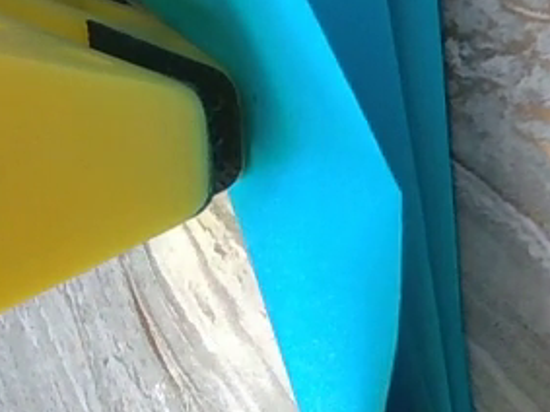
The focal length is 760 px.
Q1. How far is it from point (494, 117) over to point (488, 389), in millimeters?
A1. Around 30 mm.

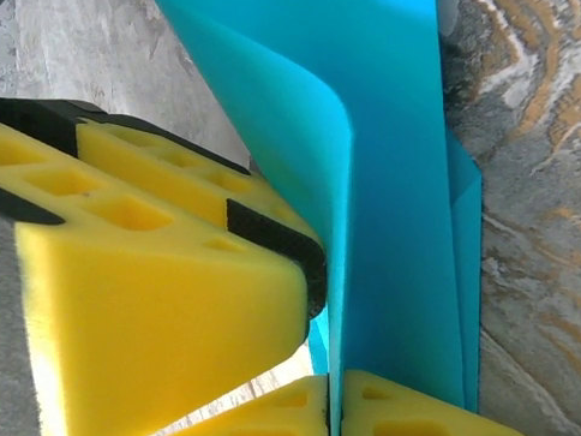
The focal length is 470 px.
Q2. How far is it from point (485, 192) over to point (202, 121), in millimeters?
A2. Around 106 mm.

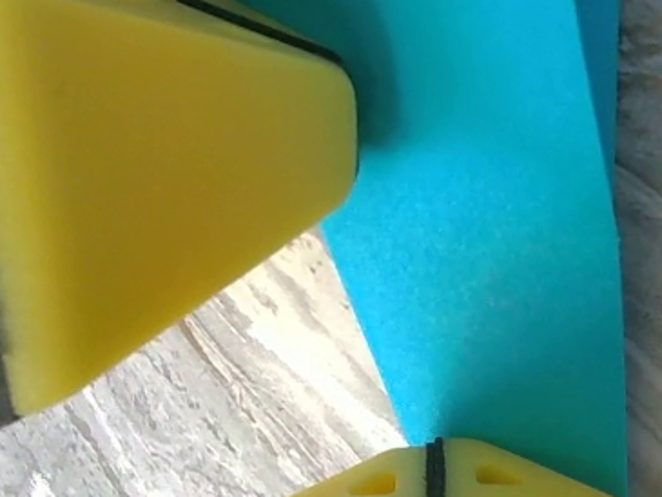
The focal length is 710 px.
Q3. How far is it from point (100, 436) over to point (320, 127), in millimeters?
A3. Around 120 mm.

